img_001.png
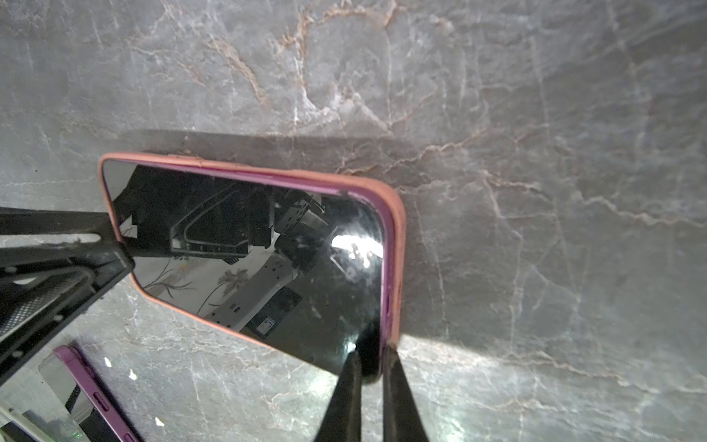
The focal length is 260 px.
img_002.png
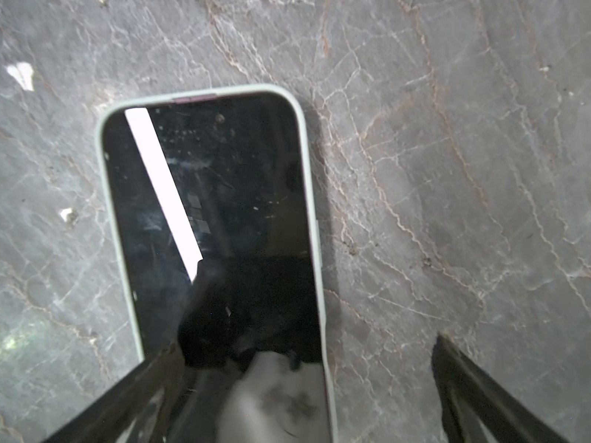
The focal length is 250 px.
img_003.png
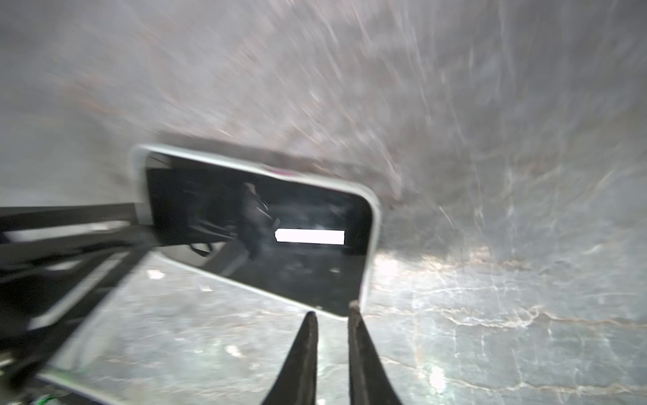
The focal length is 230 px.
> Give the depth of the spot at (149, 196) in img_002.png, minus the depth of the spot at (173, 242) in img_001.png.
-0.038 meters
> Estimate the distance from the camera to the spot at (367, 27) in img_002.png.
0.095 meters
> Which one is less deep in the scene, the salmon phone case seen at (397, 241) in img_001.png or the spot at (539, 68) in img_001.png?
the spot at (539, 68) in img_001.png
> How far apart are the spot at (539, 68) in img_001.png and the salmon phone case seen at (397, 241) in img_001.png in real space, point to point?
0.060 meters
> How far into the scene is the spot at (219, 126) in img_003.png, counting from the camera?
0.131 meters
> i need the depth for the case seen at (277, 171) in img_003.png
0.128 meters
